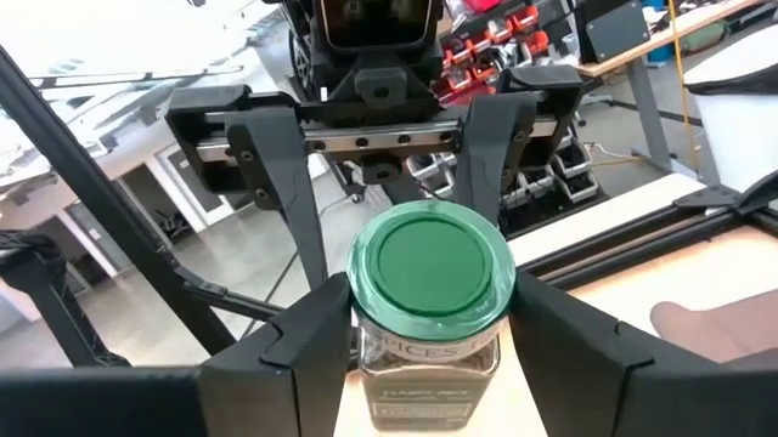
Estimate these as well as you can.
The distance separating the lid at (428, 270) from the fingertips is 1.1 cm.
